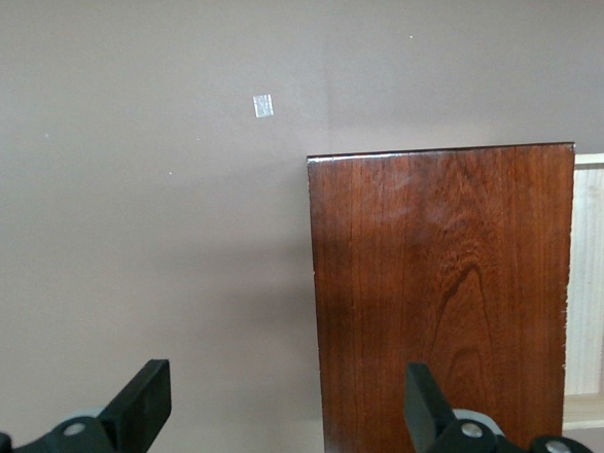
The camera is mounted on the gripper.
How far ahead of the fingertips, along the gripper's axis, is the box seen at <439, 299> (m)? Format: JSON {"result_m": 0.229}
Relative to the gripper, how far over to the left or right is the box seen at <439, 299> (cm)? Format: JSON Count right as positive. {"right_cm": 13.5}
